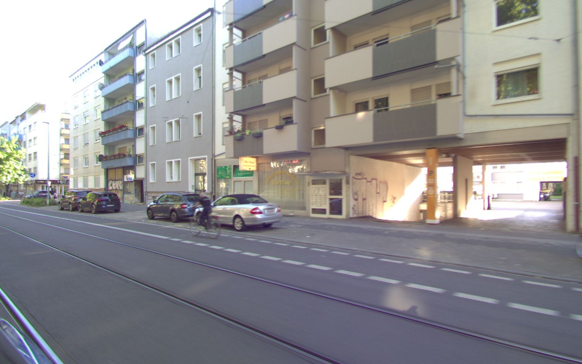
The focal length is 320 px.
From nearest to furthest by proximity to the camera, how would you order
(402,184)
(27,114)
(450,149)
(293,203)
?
(450,149), (293,203), (402,184), (27,114)

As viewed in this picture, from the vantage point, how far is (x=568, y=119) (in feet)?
36.5

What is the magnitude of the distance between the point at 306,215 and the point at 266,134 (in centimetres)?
496

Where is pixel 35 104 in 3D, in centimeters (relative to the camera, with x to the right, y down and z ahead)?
(-4677, -1383, 5785)

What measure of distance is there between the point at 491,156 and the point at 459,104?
347 inches

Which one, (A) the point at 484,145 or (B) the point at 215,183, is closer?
(A) the point at 484,145

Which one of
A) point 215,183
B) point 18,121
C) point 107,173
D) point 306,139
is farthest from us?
point 18,121

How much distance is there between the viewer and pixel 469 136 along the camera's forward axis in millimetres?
13037

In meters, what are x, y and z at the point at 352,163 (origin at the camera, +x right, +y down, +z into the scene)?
(3.12, -0.93, 16.60)

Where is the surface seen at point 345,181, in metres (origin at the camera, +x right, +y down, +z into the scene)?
(3.15, -0.06, 18.86)

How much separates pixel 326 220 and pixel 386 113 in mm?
5429

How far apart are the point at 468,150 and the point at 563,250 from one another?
8.39 meters

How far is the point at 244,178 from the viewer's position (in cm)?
2141

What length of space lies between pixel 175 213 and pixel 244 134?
25.5 feet

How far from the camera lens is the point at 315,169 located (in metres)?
17.8

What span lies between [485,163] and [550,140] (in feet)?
35.7

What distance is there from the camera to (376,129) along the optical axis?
1395cm

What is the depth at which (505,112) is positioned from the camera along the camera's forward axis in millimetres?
12216

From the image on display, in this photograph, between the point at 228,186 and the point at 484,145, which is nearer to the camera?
the point at 484,145

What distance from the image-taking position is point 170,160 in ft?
89.1

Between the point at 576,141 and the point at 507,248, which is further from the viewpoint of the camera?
the point at 576,141

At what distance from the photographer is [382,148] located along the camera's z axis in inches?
604

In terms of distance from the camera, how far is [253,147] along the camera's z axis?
737 inches
